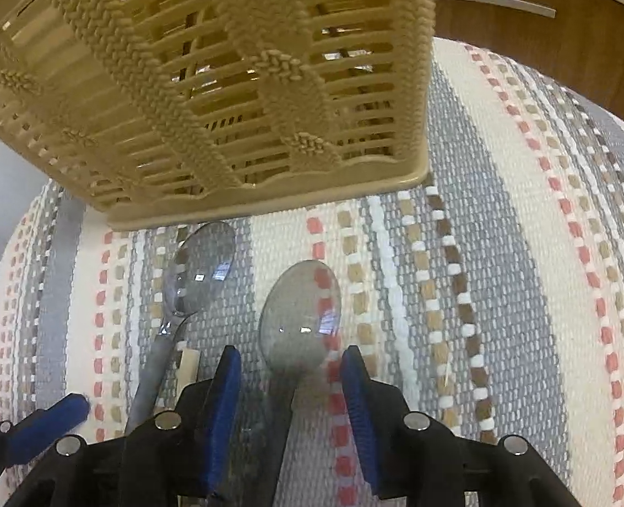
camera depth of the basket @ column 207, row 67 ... 0.088 metres
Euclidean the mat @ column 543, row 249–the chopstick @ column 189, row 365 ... 0.167 metres
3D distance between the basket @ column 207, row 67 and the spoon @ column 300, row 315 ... 0.101 metres
